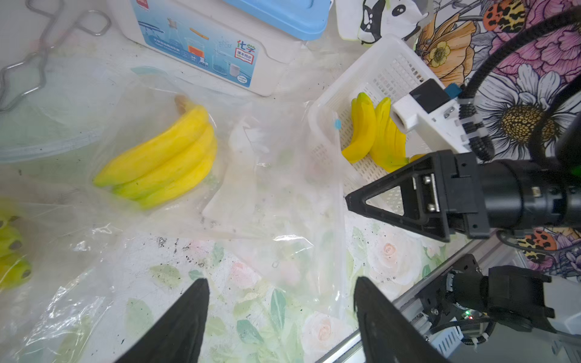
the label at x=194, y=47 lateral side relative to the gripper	left
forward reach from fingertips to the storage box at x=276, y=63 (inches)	12.0
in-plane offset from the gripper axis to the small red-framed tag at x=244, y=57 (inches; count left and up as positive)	[+2.5, +3.9]
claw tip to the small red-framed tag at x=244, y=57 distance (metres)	0.330
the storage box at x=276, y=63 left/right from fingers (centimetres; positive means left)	+1.2
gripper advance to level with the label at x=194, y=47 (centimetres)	31.9
